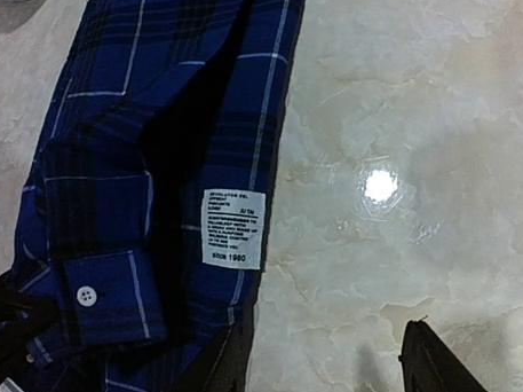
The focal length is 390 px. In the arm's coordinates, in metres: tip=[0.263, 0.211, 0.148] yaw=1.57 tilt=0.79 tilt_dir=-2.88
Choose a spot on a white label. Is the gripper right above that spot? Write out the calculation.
White label: at (232, 212)
Going straight down, the gripper lands at: (380, 300)
Error right in the image ≈ -0.087 m
Error up in the image ≈ 0.056 m
Image right, in the arm's axes = (cos(yaw), sin(yaw)) = (cos(1.57), sin(1.57)) = (0.001, 1.000)
Image up, in the arm's axes = (-sin(yaw), cos(yaw)) = (-1.000, 0.001)
Move = error right × image right + error up × image up = -0.087 × (0.001, 1.000) + 0.056 × (-1.000, 0.001) = (-0.056, -0.087) m
New position = tip + move = (0.263, 0.211) + (-0.056, -0.087) = (0.207, 0.124) m
Distance to move = √((-0.056)² + (-0.087)²) = 0.103 m
Lined up (within 0.02 m)? 0.103 ≥ 0.02, so no
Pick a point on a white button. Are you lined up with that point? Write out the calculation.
White button: at (85, 295)
Going straight down, the gripper lands at: (380, 300)
Error right in the image ≈ -0.161 m
Error up in the image ≈ -0.001 m
Image right, in the arm's axes = (cos(yaw), sin(yaw)) = (cos(1.57), sin(1.57)) = (0.001, 1.000)
Image up, in the arm's axes = (-sin(yaw), cos(yaw)) = (-1.000, 0.001)
Move = error right × image right + error up × image up = -0.161 × (0.001, 1.000) + (-0.001) × (-1.000, 0.001) = (0.001, -0.161) m
New position = tip + move = (0.263, 0.211) + (0.001, -0.161) = (0.264, 0.050) m
Distance to move = √(0.001² + (-0.161)²) = 0.161 m
Lined up (within 0.02 m)? 0.161 ≥ 0.02, so no
